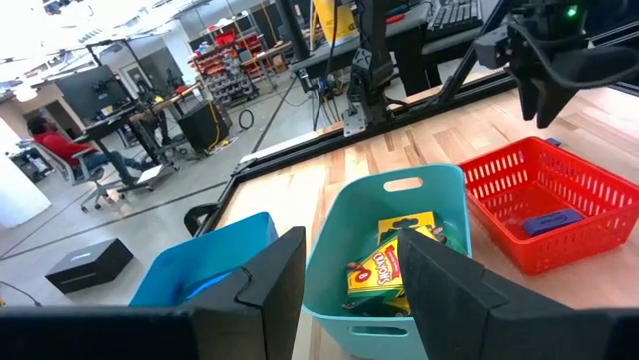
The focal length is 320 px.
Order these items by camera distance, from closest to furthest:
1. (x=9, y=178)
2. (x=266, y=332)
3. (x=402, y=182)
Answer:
(x=266, y=332)
(x=402, y=182)
(x=9, y=178)

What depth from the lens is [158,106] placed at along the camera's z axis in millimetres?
3408

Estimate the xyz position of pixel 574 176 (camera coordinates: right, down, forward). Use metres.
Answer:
(0.252, -0.006, 0.319)

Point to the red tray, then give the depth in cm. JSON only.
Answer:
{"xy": [540, 190], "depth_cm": 36.9}

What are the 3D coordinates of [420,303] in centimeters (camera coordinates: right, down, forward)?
(2.7, 3.3, 8.7)

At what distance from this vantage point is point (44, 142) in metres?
3.230

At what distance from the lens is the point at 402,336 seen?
227 millimetres

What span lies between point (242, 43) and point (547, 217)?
436.5cm

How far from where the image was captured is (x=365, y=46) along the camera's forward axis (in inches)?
24.39

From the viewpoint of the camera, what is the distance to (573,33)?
1.109ft

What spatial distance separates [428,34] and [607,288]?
2.643ft

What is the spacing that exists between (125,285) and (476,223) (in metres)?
2.193

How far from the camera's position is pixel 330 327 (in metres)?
0.251

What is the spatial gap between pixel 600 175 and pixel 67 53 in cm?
496.7

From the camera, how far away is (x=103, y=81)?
292.0 cm

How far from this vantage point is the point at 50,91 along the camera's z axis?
3.820 meters

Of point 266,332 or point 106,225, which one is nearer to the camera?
point 266,332

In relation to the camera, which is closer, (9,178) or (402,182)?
(402,182)
